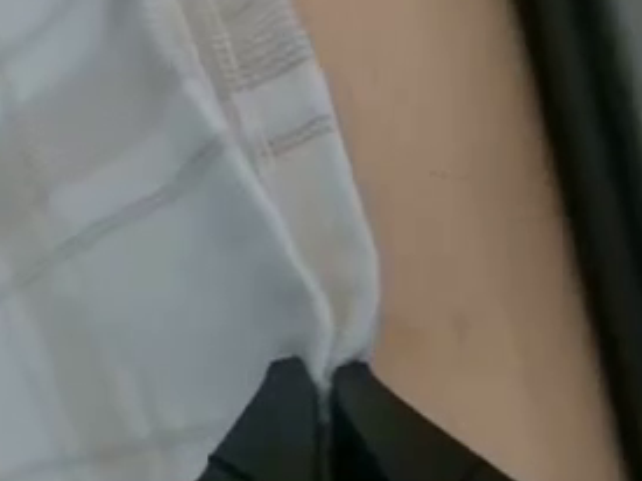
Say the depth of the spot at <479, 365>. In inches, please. 9.1 inches.
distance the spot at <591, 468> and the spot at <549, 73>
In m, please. 0.120 metres.
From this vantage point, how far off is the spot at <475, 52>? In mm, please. 230 millimetres.
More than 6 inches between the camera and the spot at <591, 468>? Yes.
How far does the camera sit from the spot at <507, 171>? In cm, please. 23.3 centimetres.
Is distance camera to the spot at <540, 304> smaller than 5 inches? No.
